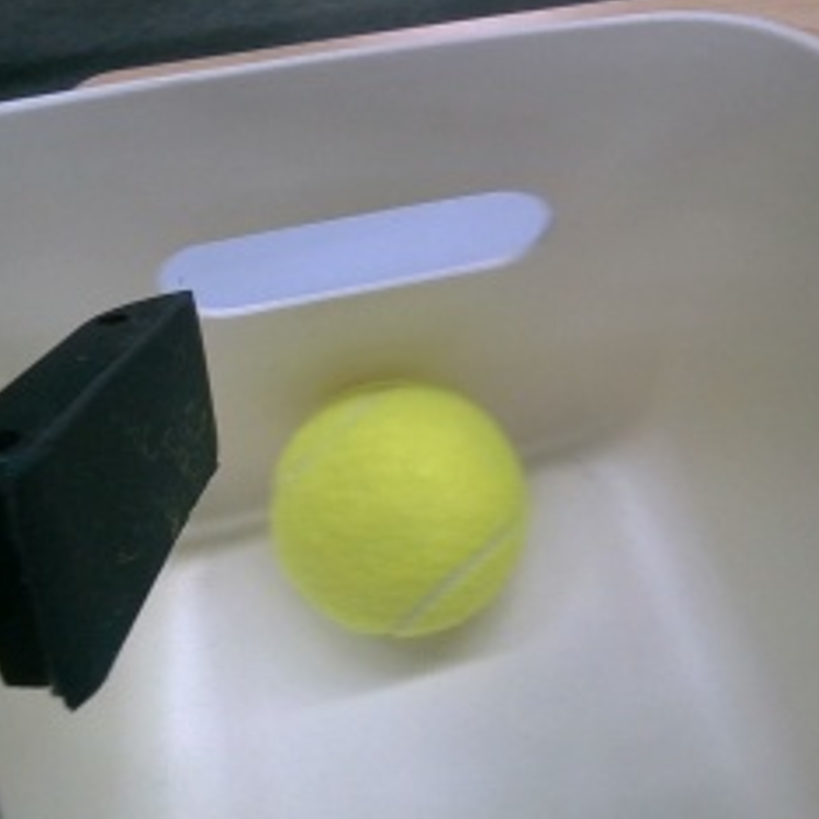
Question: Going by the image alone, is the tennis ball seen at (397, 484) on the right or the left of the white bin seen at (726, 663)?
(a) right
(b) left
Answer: b

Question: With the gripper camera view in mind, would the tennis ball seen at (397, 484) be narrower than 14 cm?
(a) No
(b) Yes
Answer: b

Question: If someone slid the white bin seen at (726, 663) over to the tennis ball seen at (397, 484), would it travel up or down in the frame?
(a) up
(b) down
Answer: a

